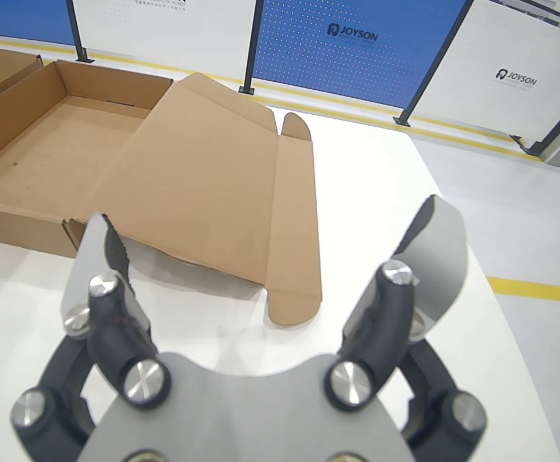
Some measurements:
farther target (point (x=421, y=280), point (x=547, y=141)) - point (x=547, y=141)
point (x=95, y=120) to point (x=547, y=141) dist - 3.731 m
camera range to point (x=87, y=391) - 0.211 m
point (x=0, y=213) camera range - 0.220 m
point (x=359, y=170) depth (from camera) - 0.483 m
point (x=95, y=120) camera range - 0.406 m
